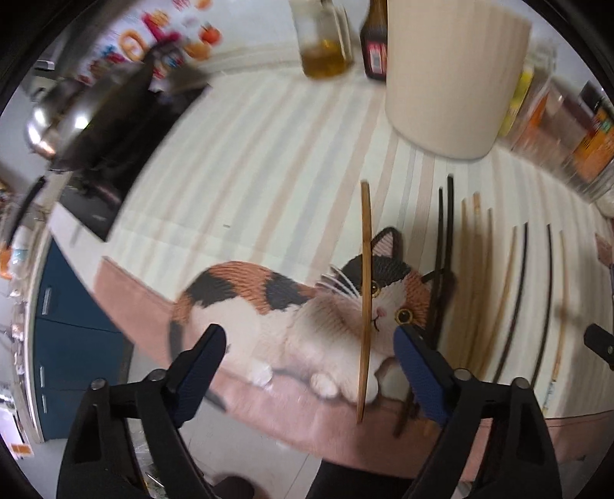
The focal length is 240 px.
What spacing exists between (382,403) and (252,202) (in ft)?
0.769

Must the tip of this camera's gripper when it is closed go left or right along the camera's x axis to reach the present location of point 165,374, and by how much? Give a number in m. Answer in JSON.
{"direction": "left", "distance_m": 0.051}

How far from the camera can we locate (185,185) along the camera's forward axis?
10.96 inches

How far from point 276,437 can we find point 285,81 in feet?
1.608

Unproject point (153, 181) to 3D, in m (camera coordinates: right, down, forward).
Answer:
(-0.248, -0.127, 0.302)

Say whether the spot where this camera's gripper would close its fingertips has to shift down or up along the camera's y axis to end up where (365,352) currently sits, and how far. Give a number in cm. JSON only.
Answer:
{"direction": "down", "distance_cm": 4.0}

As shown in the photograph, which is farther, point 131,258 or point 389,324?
point 131,258

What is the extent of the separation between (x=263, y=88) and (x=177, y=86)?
0.343 m

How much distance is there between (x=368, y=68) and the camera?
0.851 feet

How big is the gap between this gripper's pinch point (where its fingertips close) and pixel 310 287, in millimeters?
75

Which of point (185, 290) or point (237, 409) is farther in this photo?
point (185, 290)

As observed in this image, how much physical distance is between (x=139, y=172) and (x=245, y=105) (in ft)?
0.726

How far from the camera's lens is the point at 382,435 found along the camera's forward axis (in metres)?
0.153

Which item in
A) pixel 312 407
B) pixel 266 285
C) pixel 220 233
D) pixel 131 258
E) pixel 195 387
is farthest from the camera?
pixel 131 258

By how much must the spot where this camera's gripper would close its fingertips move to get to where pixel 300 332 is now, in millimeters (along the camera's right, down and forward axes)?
(-6, 26, 64)

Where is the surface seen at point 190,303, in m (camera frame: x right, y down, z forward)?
(-0.124, 0.045, 0.224)

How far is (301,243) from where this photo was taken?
0.718ft

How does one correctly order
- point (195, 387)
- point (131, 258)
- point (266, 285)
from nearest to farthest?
point (195, 387) → point (266, 285) → point (131, 258)

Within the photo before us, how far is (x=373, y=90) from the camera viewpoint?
27.3cm

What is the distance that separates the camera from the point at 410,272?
0.191m

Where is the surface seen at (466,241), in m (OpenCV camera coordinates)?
(0.151, -0.018, 0.188)

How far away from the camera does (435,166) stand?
0.217 meters

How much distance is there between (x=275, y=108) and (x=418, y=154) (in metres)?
0.214

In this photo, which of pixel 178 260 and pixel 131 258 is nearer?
pixel 178 260

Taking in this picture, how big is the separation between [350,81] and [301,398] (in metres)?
0.420

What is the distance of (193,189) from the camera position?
0.892 ft

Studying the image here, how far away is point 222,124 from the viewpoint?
0.306 meters
